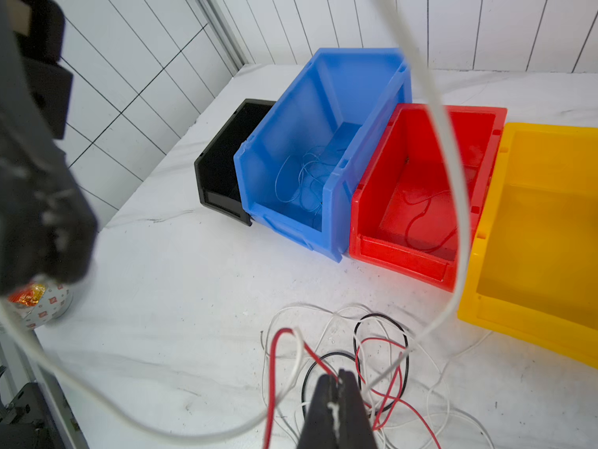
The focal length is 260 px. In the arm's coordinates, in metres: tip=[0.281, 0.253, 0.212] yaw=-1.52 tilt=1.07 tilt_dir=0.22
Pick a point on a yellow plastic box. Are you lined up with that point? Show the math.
Yellow plastic box: at (576, 271)
Spot straight below the gripper: (396, 410)
Gap right in the image ~ 0.185 m
Gap up in the image ~ 0.106 m
Image right, in the arm's axes = (cos(yaw), sin(yaw)) = (cos(-1.52), sin(-1.52)) = (0.051, -0.999)
Image up, in the arm's axes = (-sin(yaw), cos(yaw)) = (0.999, 0.051)
Move = gap right * image right + gap up * image up = 0.185 * (0.051, -0.999) + 0.106 * (0.999, 0.051) = (0.115, -0.179) m
Goal = tip + move = (0.281, 0.253) + (0.115, -0.179) = (0.396, 0.074) m
Length of the move = sqrt(0.115**2 + (-0.179)**2) = 0.213 m
Lined up (within 0.02 m)? 0.213 >= 0.02, so no
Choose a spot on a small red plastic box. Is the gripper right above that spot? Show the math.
Small red plastic box: at (397, 178)
Spot straight below the gripper: (396, 410)
Gap right in the image ~ 0.033 m
Gap up in the image ~ 0.254 m
Image right, in the arm's axes = (cos(yaw), sin(yaw)) = (cos(-1.52), sin(-1.52)) = (0.051, -0.999)
Image up, in the arm's axes = (-sin(yaw), cos(yaw)) = (0.999, 0.051)
Move = gap right * image right + gap up * image up = 0.033 * (0.051, -0.999) + 0.254 * (0.999, 0.051) = (0.255, -0.020) m
Goal = tip + move = (0.281, 0.253) + (0.255, -0.020) = (0.536, 0.233) m
Length of the move = sqrt(0.255**2 + (-0.020)**2) = 0.256 m
Lined up (within 0.02 m)? 0.256 >= 0.02, so no
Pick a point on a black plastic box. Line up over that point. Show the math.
Black plastic box: at (214, 168)
Spot straight below the gripper: (396, 410)
Gap right in the image ~ -0.251 m
Gap up in the image ~ 0.313 m
Image right, in the arm's axes = (cos(yaw), sin(yaw)) = (cos(-1.52), sin(-1.52)) = (0.051, -0.999)
Image up, in the arm's axes = (-sin(yaw), cos(yaw)) = (0.999, 0.051)
Move = gap right * image right + gap up * image up = -0.251 * (0.051, -0.999) + 0.313 * (0.999, 0.051) = (0.300, 0.267) m
Goal = tip + move = (0.281, 0.253) + (0.300, 0.267) = (0.581, 0.520) m
Length of the move = sqrt(0.300**2 + 0.267**2) = 0.402 m
Lined up already (within 0.02 m)? 0.402 >= 0.02, so no
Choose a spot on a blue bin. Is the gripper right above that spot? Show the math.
Blue bin: at (303, 158)
Spot straight below the gripper: (396, 410)
Gap right in the image ~ -0.103 m
Gap up in the image ~ 0.311 m
Image right, in the arm's axes = (cos(yaw), sin(yaw)) = (cos(-1.52), sin(-1.52)) = (0.051, -0.999)
Image up, in the arm's axes = (-sin(yaw), cos(yaw)) = (0.999, 0.051)
Move = gap right * image right + gap up * image up = -0.103 * (0.051, -0.999) + 0.311 * (0.999, 0.051) = (0.305, 0.119) m
Goal = tip + move = (0.281, 0.253) + (0.305, 0.119) = (0.586, 0.372) m
Length of the move = sqrt(0.305**2 + 0.119**2) = 0.327 m
Lined up (within 0.02 m)? 0.327 >= 0.02, so no
